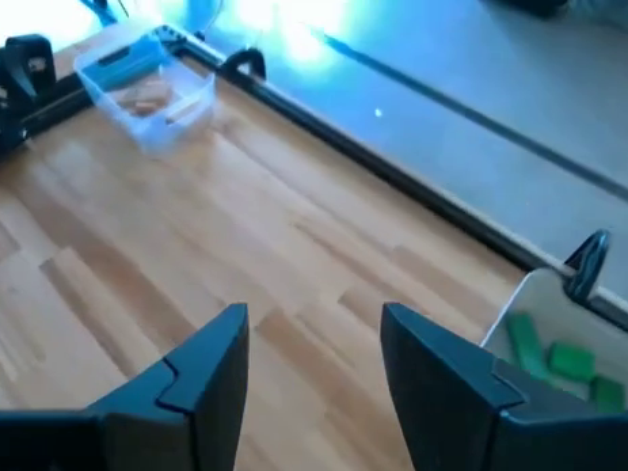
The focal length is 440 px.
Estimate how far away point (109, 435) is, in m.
0.036
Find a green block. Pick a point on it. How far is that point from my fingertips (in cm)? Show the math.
Where the fingertips would meet: at (320, 321), depth ~ 10.9 cm
Green block: at (570, 359), depth ~ 44.3 cm
Ahead = object depth - fingertip depth = 44.3 - 10.9 = 33.4 cm
Right of the fingertips ~ 28.6 cm
Down from the fingertips ~ 9.6 cm
Distance = sqrt(ahead**2 + right**2 + down**2) = sqrt(33.4**2 + 28.6**2 + 9.6**2) = 45.0 cm
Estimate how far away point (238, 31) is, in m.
2.452
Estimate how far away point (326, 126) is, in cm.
66.1
